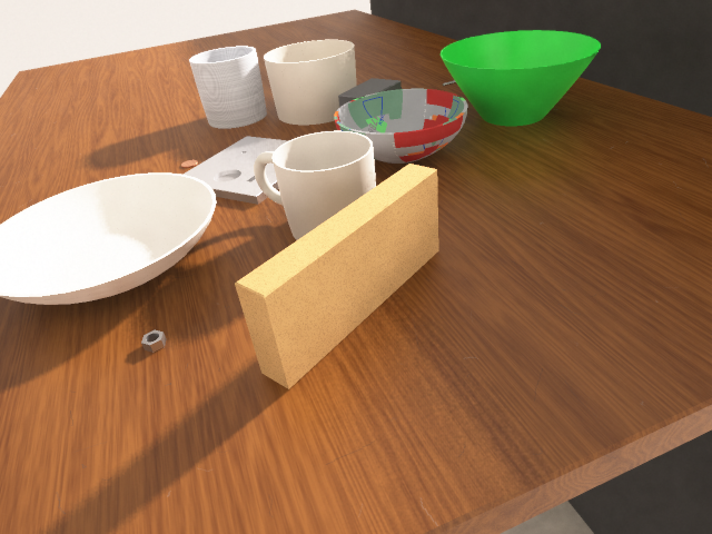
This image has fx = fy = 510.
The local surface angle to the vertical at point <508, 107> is 34 degrees.
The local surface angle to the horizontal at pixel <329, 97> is 87 degrees.
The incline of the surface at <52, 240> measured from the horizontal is 34 degrees.
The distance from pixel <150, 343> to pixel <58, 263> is 16 cm.
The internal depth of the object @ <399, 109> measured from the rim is 4 cm.
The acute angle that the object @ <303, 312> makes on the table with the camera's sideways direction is 51 degrees.
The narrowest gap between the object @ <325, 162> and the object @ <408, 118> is 5 cm.
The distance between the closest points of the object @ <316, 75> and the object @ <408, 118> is 7 cm.
